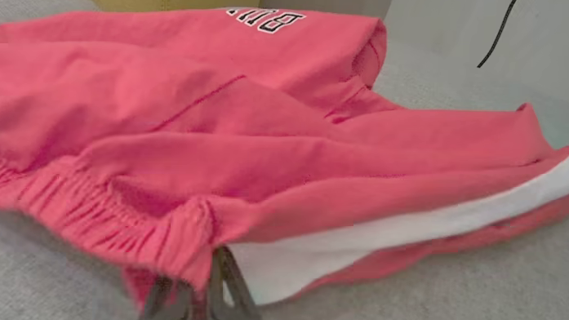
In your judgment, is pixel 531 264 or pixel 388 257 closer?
pixel 388 257

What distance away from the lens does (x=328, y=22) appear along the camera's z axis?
0.735 feet

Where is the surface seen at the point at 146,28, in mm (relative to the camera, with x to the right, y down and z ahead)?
(-71, -68, 207)

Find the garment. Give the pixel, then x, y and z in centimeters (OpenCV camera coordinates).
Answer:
(164, 125), at (-4.1, -1.2, 13.6)

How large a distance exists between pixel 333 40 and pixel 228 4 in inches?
19.87

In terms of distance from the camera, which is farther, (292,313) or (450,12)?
(450,12)

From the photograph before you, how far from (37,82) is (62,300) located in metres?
0.09

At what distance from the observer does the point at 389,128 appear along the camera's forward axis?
0.635ft

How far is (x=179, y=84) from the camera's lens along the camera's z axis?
14.1 centimetres

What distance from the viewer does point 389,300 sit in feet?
0.48

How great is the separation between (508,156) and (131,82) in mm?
162

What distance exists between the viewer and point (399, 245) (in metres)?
0.15

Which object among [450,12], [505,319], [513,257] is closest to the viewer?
[505,319]

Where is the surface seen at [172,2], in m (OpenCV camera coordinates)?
(-0.154, -0.216, 0.564)

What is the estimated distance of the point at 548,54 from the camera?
93.5 centimetres

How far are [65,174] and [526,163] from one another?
187 mm

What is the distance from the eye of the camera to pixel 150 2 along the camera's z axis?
0.56m

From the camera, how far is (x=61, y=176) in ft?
0.36
